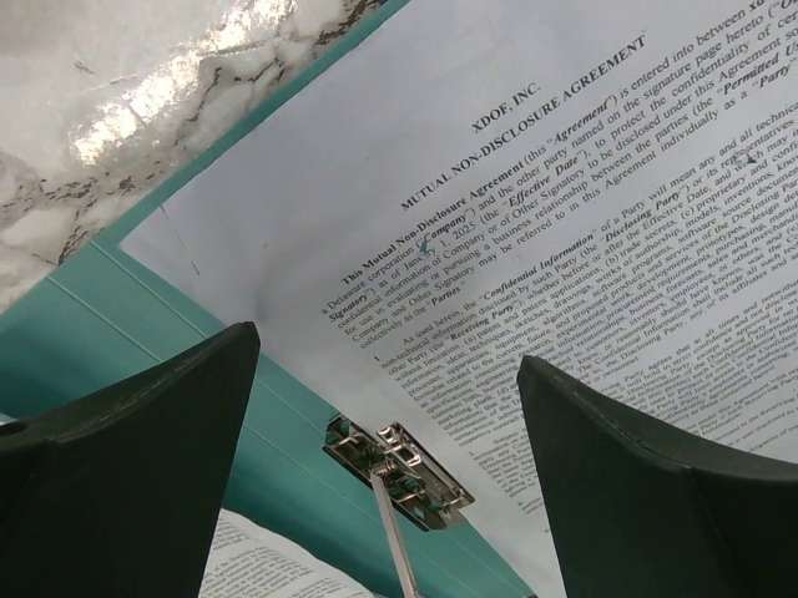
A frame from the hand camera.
> how much do we shift the wrist sideways to center the fingers on the open folder at 187,324
Spell it out.
left sixty-seven millimetres
> How far to the side of the end effector does the files at 561,237 lie? Spell it out.
right fifty-seven millimetres
> How far in the gripper's pointing direction does the open folder at 187,324 lie beyond the fingertips? Spell it out.
twenty-one millimetres
> If we only count the gripper's forward direction, how far is the files at 561,237 from the fingertips? Spell it out.
thirty-six millimetres
